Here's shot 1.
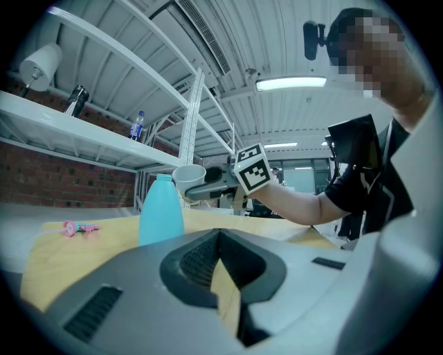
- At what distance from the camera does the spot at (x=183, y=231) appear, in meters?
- about 0.172 m
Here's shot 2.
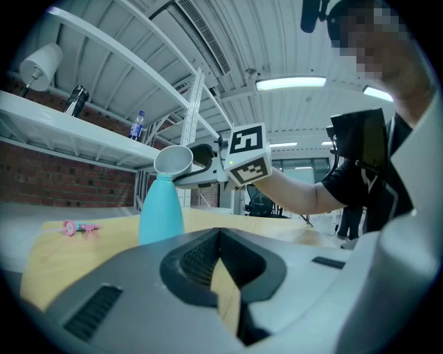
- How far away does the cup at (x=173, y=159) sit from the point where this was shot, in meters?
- about 0.217 m
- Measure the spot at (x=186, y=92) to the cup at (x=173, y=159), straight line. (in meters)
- about 0.874 m
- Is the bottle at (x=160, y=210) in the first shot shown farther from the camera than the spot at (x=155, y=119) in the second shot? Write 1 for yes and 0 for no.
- 0
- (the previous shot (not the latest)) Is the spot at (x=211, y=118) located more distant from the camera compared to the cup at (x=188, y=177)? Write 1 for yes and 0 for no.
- 1
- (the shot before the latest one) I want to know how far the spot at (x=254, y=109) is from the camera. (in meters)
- about 2.293 m
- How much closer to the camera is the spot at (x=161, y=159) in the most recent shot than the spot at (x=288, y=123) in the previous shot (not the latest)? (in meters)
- 2.449 m
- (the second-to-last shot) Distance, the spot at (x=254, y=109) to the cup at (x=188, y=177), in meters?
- about 2.807 m
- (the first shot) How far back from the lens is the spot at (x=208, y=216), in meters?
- about 0.449 m
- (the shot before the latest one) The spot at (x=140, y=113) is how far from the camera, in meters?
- about 0.433 m
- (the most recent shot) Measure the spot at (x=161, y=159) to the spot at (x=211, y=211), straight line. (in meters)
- about 1.127 m
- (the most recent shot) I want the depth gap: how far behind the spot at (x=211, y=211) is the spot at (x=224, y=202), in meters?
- about 1.156 m
